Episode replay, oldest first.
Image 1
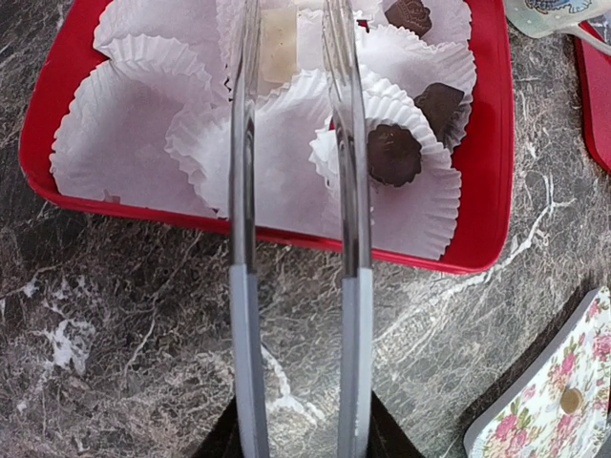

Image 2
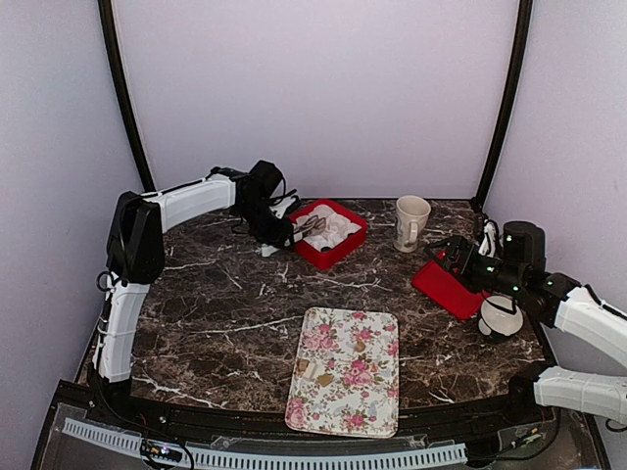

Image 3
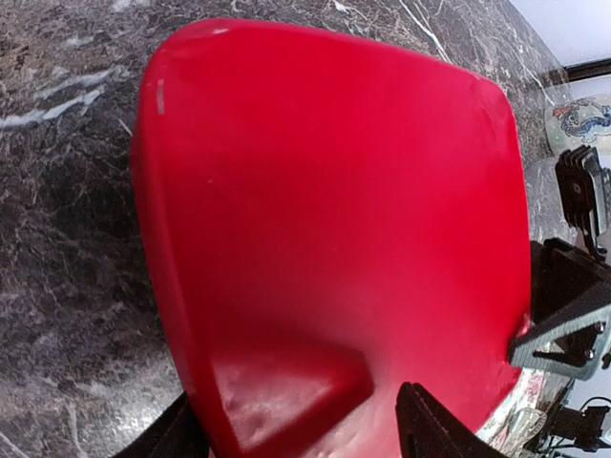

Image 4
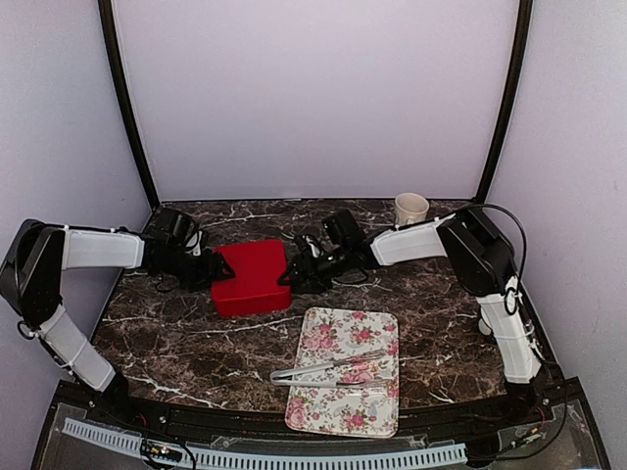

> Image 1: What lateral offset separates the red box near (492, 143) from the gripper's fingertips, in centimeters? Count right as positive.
8.7
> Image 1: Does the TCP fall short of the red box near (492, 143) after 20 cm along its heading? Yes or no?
No
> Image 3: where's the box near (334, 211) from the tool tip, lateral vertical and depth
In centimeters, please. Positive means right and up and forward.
0.8, 5.5, 2.2
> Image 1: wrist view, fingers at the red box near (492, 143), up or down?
up
